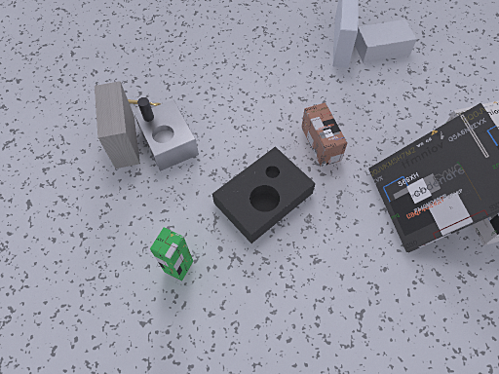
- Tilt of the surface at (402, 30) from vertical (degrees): 90
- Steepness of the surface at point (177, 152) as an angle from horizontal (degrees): 89
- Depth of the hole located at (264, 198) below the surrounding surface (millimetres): 19
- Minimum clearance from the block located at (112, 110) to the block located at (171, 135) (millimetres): 5
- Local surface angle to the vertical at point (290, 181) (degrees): 90
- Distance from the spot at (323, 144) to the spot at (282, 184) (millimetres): 60
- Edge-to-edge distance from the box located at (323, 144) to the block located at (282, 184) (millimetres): 30
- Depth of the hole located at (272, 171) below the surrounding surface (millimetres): 9
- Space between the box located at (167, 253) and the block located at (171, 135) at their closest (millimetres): 98
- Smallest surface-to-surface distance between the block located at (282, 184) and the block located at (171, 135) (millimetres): 59
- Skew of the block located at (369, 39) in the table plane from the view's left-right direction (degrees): 12
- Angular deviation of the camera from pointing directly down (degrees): 29
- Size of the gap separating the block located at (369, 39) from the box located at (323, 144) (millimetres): 111
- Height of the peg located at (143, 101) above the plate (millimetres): 26
